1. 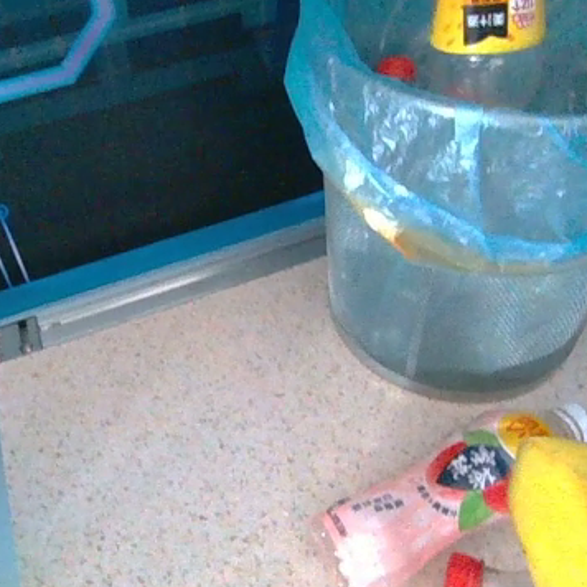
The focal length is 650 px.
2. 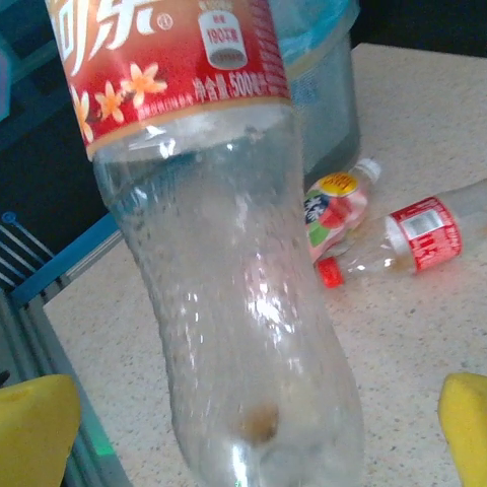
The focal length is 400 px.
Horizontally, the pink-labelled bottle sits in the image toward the right.
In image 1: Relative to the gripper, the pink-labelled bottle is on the right.
